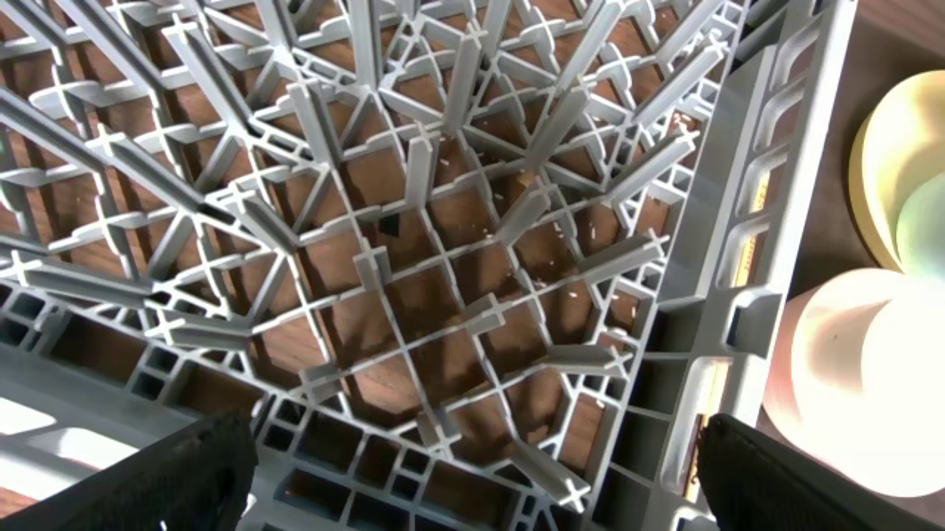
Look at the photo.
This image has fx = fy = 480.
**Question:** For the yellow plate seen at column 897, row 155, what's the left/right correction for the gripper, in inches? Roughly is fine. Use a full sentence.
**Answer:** Centering the tool tip on the yellow plate seen at column 897, row 155 calls for a sideways translation of 11 inches right.

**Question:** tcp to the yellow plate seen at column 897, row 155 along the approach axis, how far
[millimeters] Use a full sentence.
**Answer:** Projected onto the approach axis, the distance from the fingertips to the yellow plate seen at column 897, row 155 comes to 259 millimeters.

